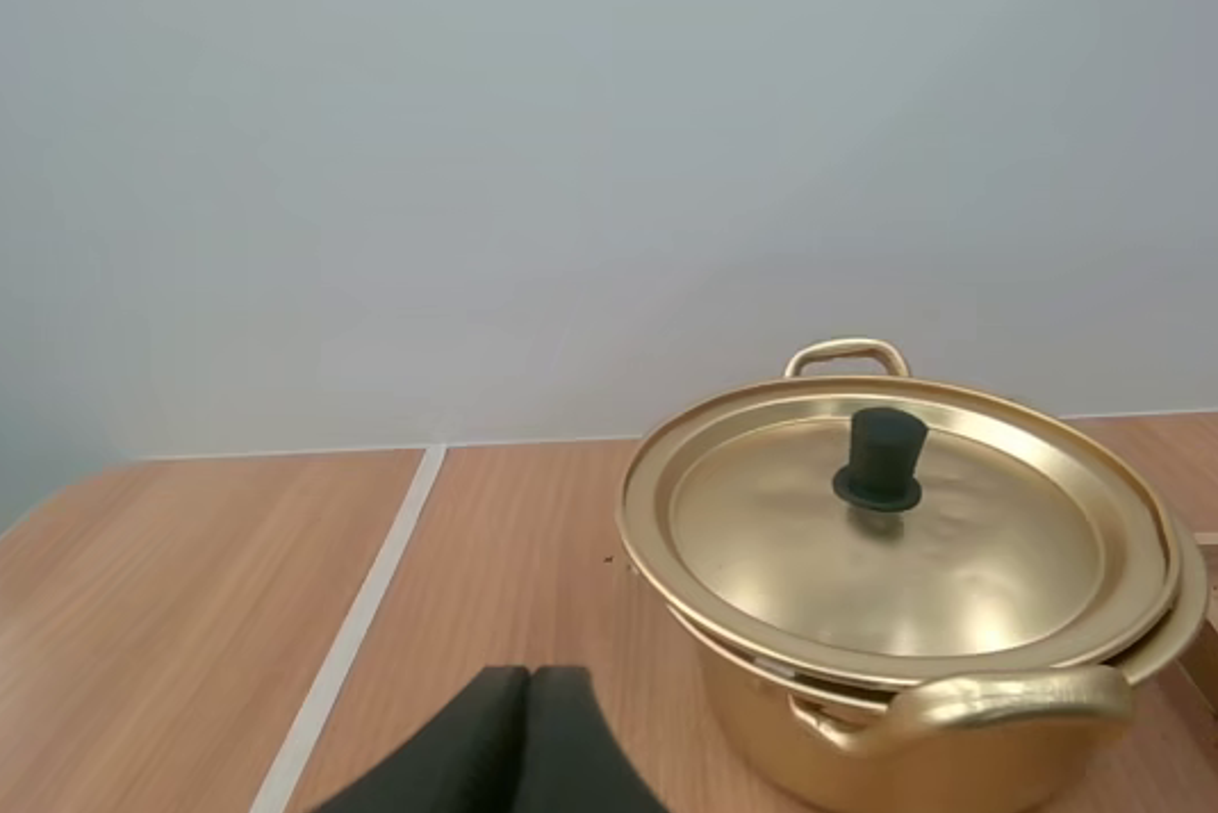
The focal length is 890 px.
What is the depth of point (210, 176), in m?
0.434
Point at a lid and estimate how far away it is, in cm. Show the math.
Position in the image: (889, 531)
Opposite edges: (660, 427), (1131, 639)
Span in pixels = sqrt((1131 - 660)^2 + (639 - 427)^2) = 517 px
Real span: about 16.5 cm
Depth = focal length * real span / span in pixels = 890 * 16.5 / 517 = 28.4 cm
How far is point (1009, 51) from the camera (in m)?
0.391
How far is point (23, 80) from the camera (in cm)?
41.4
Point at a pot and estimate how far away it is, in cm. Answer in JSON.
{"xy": [927, 627], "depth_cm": 23.6}
